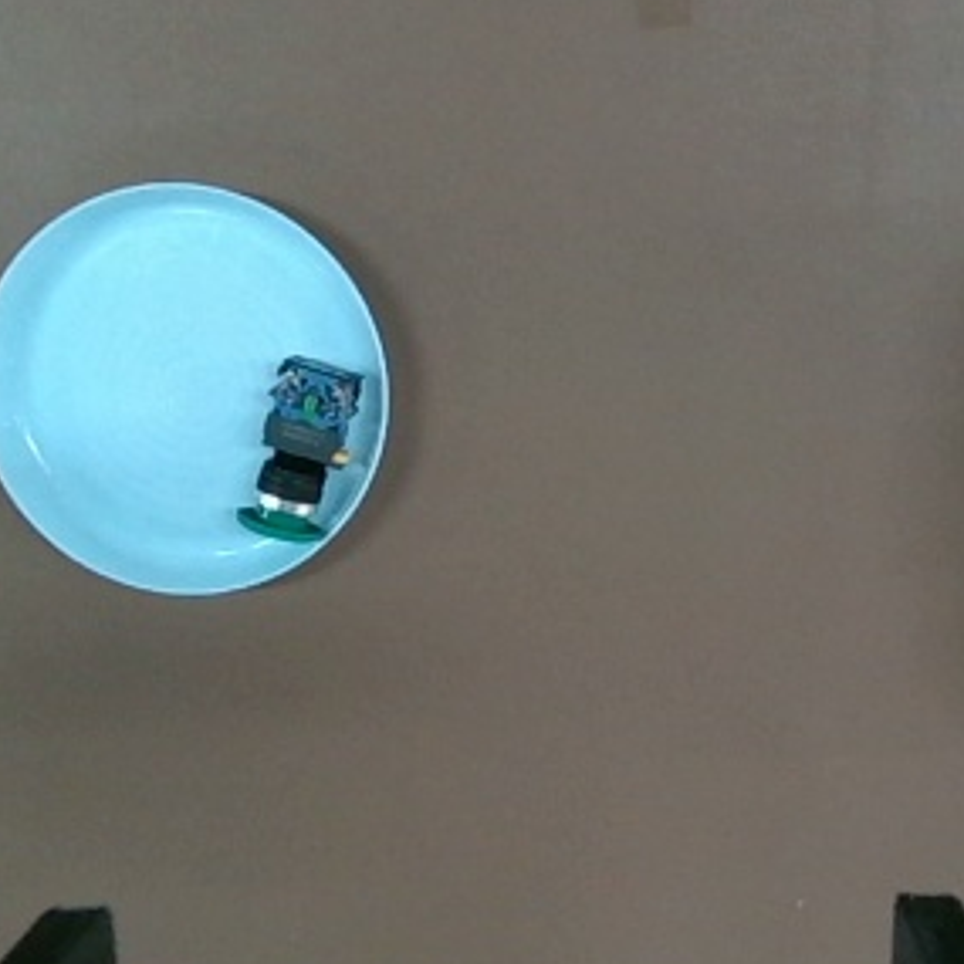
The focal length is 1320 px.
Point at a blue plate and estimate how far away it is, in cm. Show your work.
Pixel: (147, 319)
Edges: (40, 531), (322, 248)
Apparent size = sqrt((322 - 40)^2 + (531 - 248)^2) = 400 px
Actual size: about 18.2 cm
Distance = focal length * actual size / apparent size = 1320 * 18.2 / 400 = 60.1 cm
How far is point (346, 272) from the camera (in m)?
0.590
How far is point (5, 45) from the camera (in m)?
0.577
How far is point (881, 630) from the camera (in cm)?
61.4
